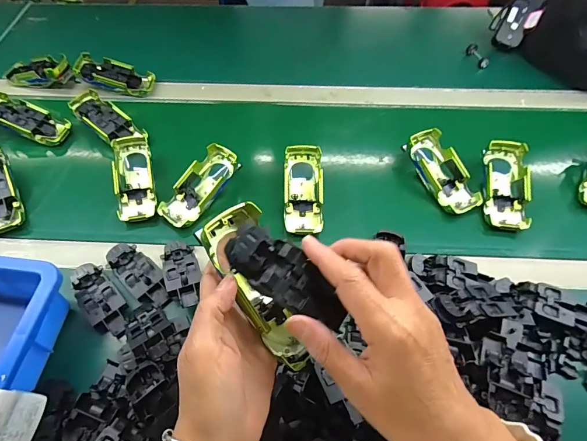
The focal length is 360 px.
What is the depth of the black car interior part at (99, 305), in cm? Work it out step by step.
Opposite edges: (77, 267), (123, 335)
True size ≈ 9.7 cm
Apparent size = √((123 - 77)² + (335 - 267)²) = 82 px
Distance from the camera = focal length × true size / apparent size = 360 × 9.7 / 82 = 42.6 cm
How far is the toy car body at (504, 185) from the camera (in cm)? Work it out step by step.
Opposite edges: (507, 140), (507, 230)
True size ≈ 12.7 cm
Apparent size = 230 - 140 = 90 px
Distance from the camera = focal length × true size / apparent size = 360 × 12.7 / 90 = 50.8 cm
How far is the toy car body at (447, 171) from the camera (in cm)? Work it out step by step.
Opposite edges: (417, 133), (467, 212)
True size ≈ 13.6 cm
Apparent size = √((467 - 417)² + (212 - 133)²) = 93 px
Distance from the camera = focal length × true size / apparent size = 360 × 13.6 / 93 = 52.6 cm
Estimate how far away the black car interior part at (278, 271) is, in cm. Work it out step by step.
Opposite edges: (228, 239), (346, 317)
True size ≈ 9.9 cm
Apparent size = √((346 - 228)² + (317 - 239)²) = 141 px
Distance from the camera = focal length × true size / apparent size = 360 × 9.9 / 141 = 25.3 cm
